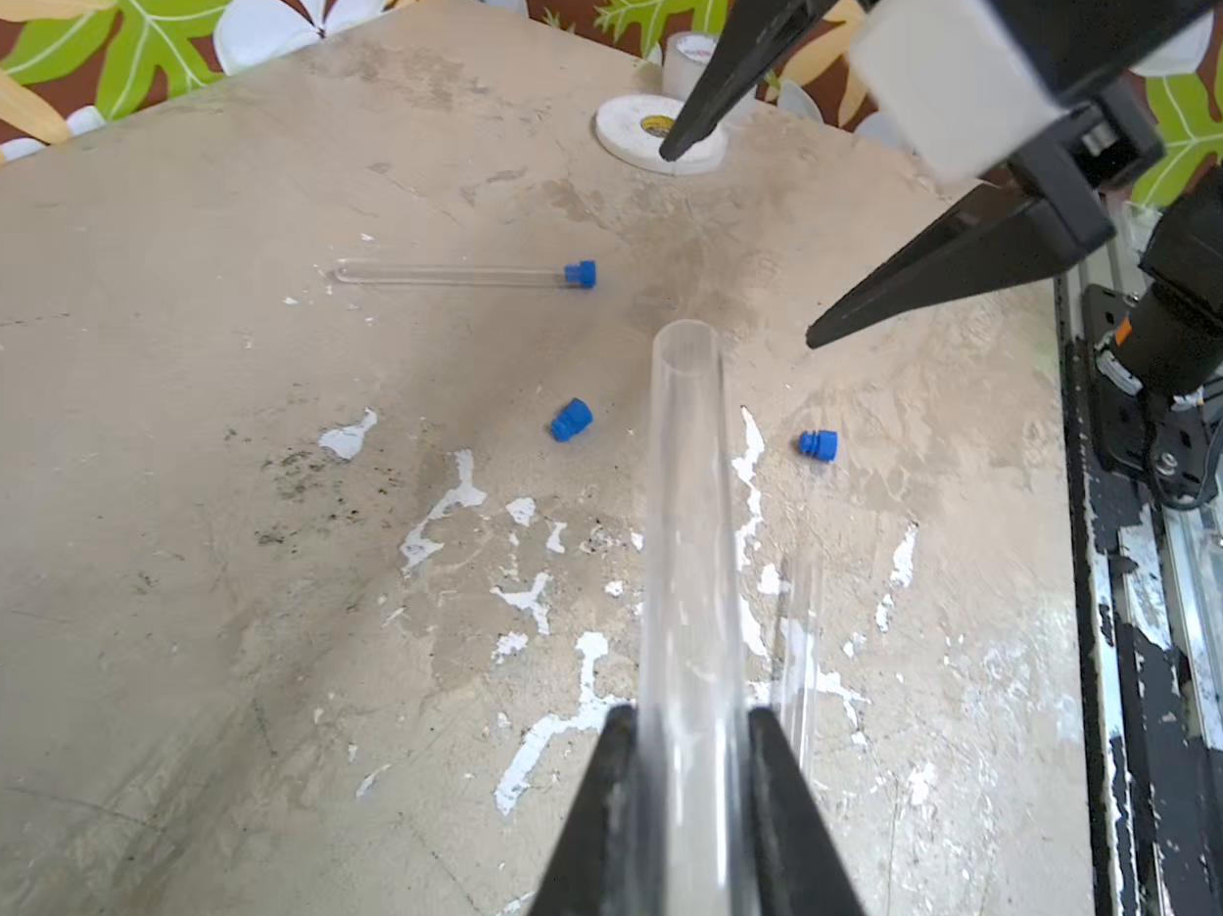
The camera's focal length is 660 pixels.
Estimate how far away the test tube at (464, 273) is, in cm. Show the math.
Real size ~ 16.5 cm
Edge pixels: (331, 272), (595, 274)
Apparent size = sqrt((595 - 331)**2 + (274 - 272)**2) = 264 px
Depth = focal length * real size / apparent size = 660 * 16.5 / 264 = 41.2 cm
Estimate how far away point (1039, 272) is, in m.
0.172
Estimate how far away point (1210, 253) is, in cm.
38.7
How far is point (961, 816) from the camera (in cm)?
26.9
